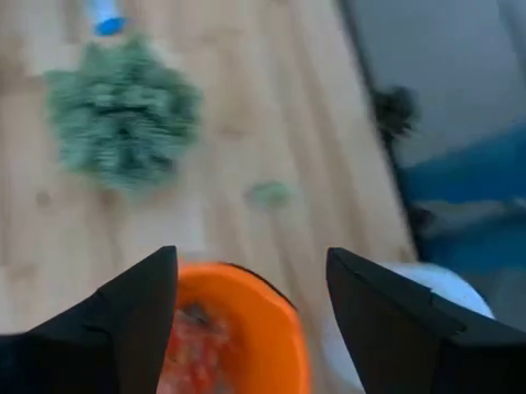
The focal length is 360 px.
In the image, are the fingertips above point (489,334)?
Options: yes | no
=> yes
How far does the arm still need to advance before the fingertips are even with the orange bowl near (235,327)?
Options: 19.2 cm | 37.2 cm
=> 19.2 cm
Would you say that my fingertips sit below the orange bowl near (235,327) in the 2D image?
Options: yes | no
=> no
